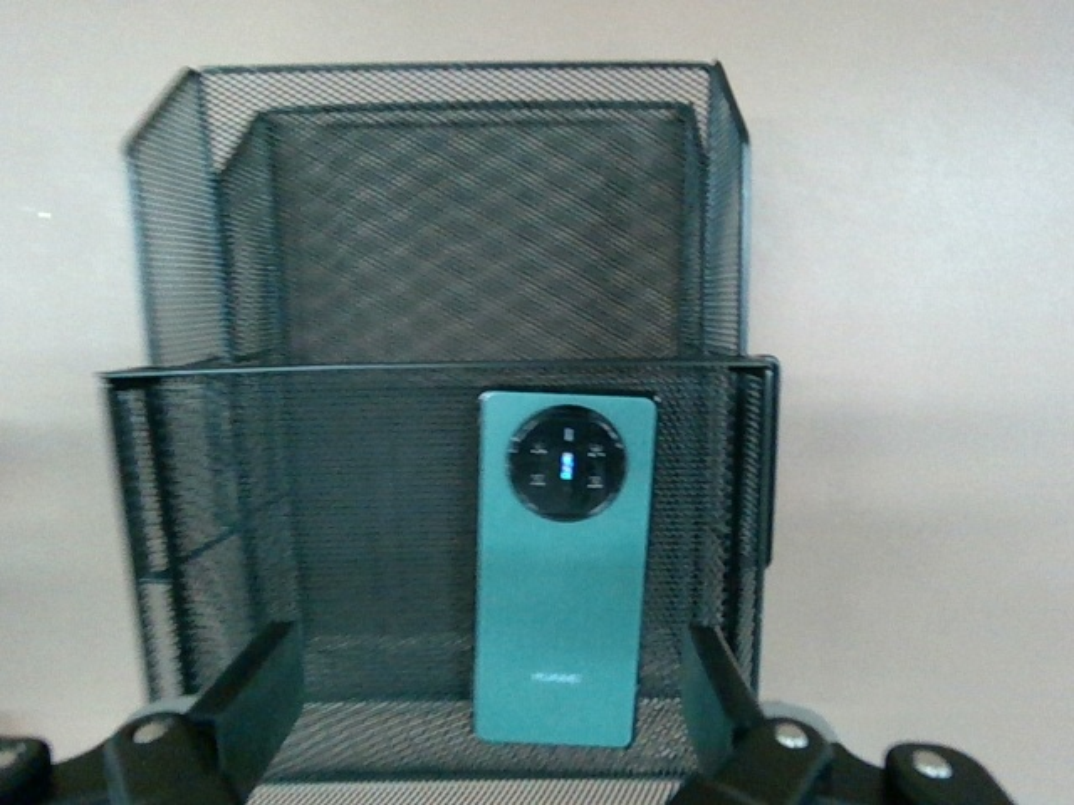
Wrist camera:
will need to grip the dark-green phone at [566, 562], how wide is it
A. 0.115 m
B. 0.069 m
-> B
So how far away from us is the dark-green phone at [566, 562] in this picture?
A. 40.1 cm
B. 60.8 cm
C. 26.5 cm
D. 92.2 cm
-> C
